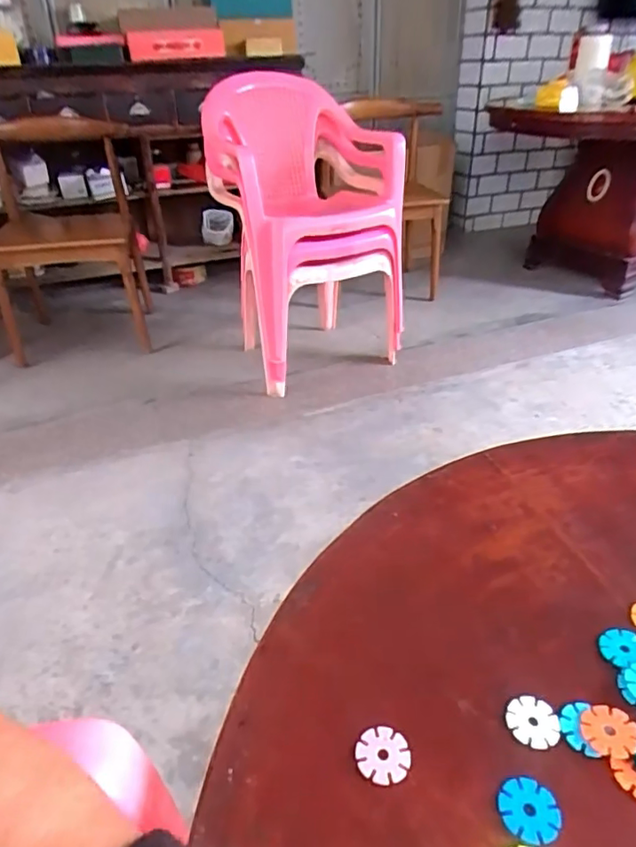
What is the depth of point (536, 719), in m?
0.348
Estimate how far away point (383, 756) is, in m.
0.330
